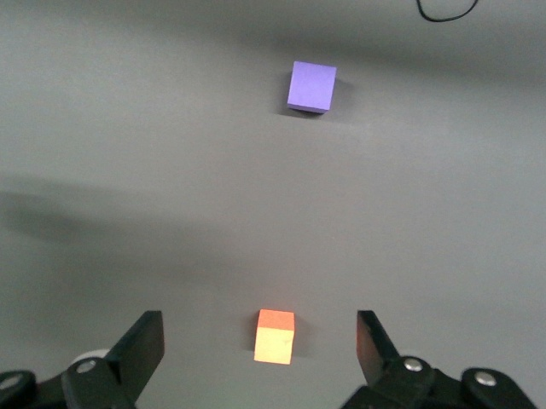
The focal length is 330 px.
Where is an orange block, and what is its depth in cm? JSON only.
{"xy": [275, 324], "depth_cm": 55.5}
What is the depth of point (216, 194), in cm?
56.2
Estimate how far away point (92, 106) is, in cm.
54.5
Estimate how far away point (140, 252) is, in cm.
58.6
